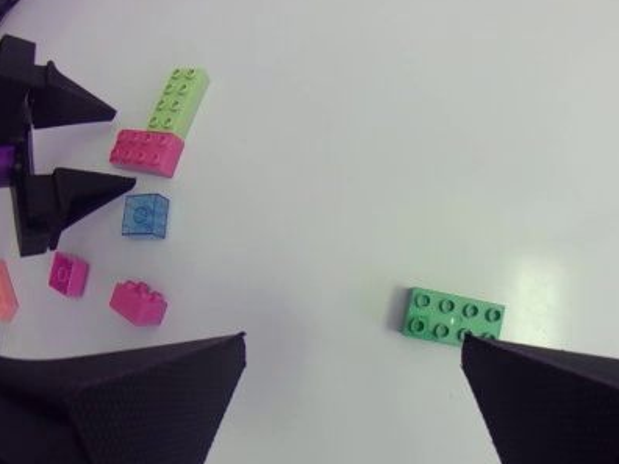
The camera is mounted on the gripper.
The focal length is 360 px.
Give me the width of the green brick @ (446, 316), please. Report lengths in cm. About 2.9 cm
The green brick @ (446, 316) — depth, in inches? About 8.5 in
